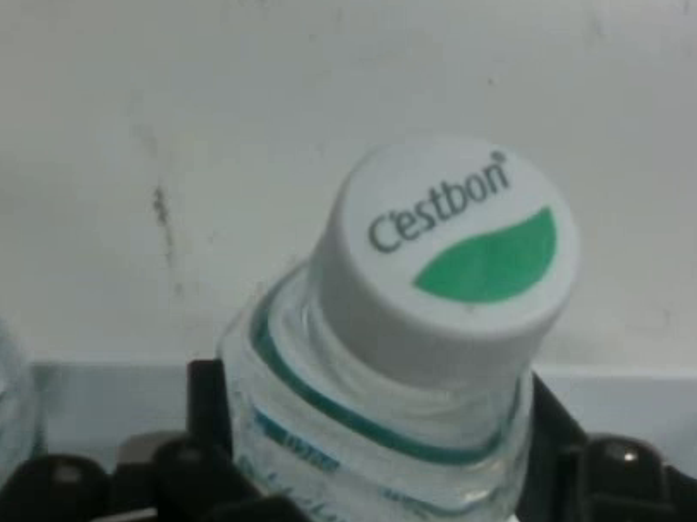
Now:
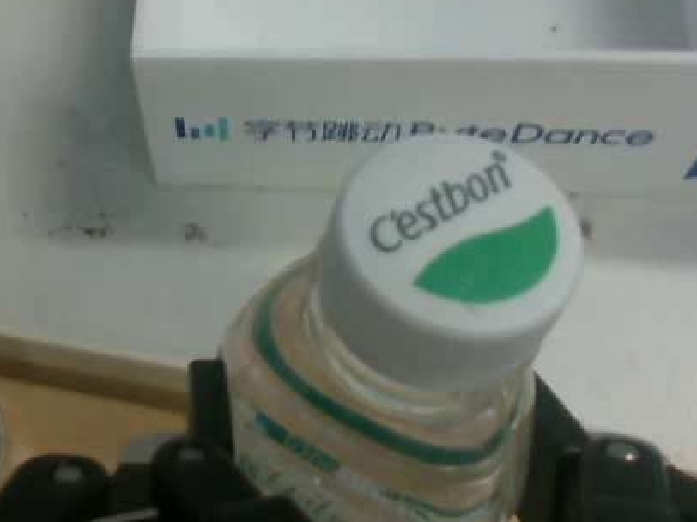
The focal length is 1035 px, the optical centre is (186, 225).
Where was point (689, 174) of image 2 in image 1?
out of view
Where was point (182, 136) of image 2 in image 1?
out of view
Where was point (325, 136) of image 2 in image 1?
out of view
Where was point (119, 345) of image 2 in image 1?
out of view
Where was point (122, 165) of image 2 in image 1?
out of view
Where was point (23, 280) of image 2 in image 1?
out of view
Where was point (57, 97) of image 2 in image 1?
out of view
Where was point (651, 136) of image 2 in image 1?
out of view
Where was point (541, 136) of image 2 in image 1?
out of view
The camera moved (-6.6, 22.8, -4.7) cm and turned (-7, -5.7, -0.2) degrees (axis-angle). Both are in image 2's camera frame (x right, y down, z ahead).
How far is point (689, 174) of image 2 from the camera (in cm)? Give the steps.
Same point in image 1: out of view, so can't triangulate
Estimated depth: about 34.2 cm
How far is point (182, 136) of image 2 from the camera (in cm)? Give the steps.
Same point in image 1: out of view, so can't triangulate
Estimated depth: about 34.5 cm
